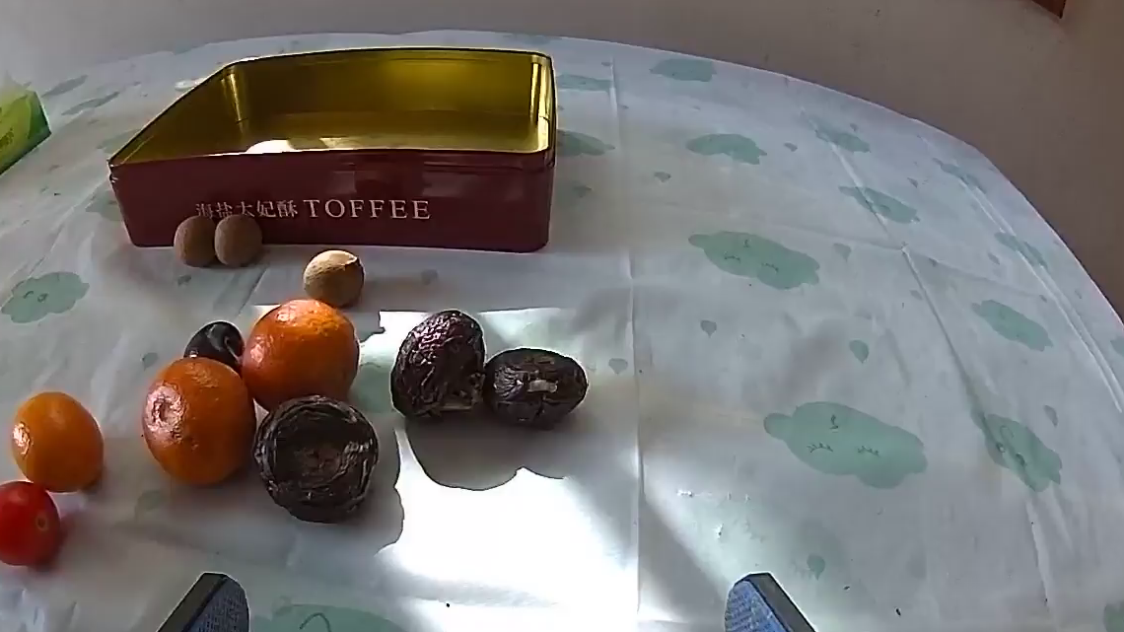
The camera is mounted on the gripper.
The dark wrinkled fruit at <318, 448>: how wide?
3.7 cm.

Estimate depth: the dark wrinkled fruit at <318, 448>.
17.5 cm.

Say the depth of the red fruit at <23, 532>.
15.3 cm.

